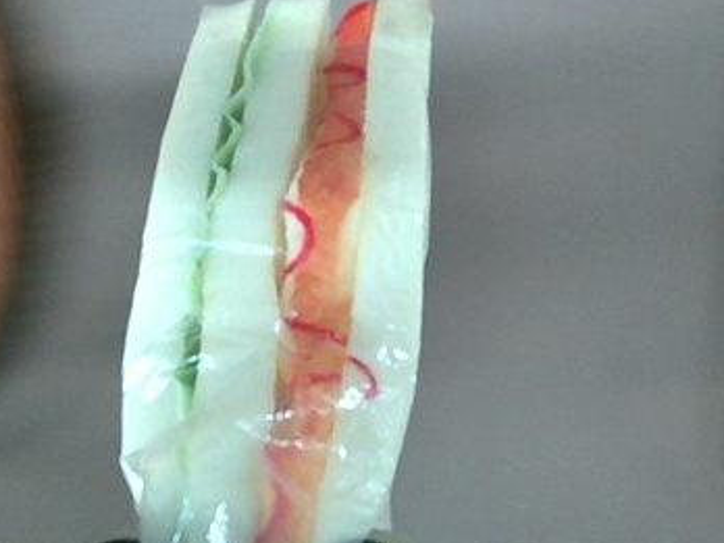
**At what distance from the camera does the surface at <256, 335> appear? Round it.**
around 12cm

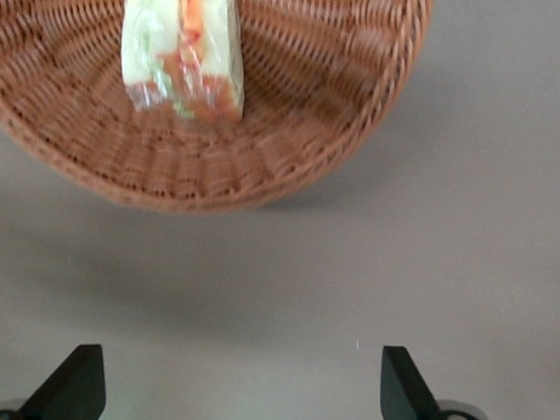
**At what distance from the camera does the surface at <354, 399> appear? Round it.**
around 48cm

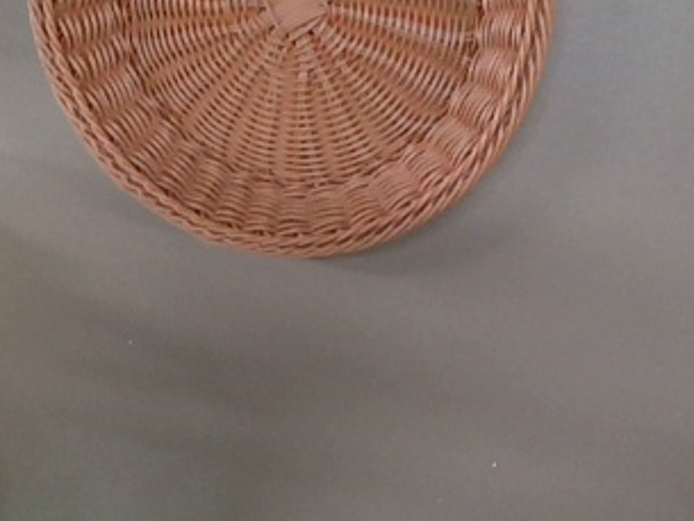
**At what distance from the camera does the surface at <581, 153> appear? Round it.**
around 56cm

